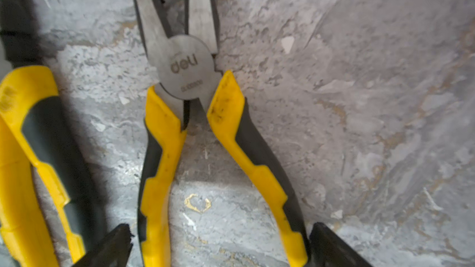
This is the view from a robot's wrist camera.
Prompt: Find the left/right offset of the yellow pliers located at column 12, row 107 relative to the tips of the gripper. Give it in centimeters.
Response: 8.6 cm to the left.

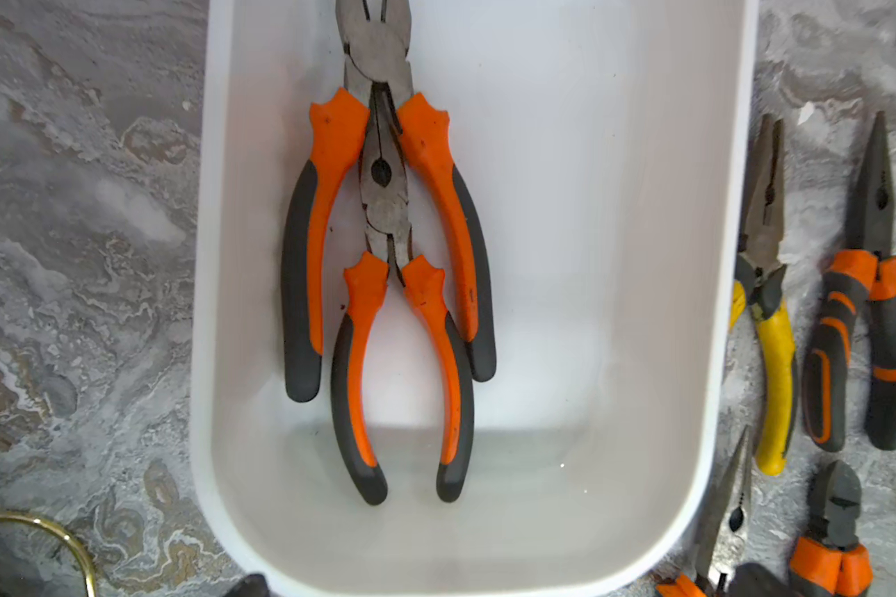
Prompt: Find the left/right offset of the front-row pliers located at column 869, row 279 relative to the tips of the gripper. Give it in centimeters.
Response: 18.0 cm to the right.

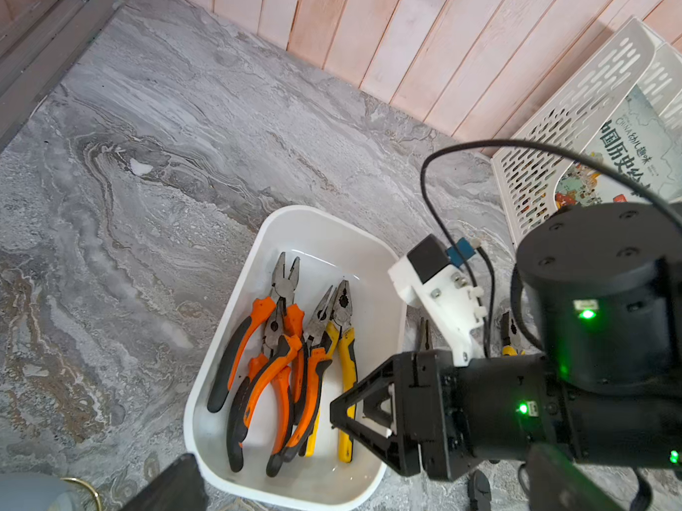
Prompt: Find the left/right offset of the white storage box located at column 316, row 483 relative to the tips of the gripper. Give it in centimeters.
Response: 4.4 cm to the left.

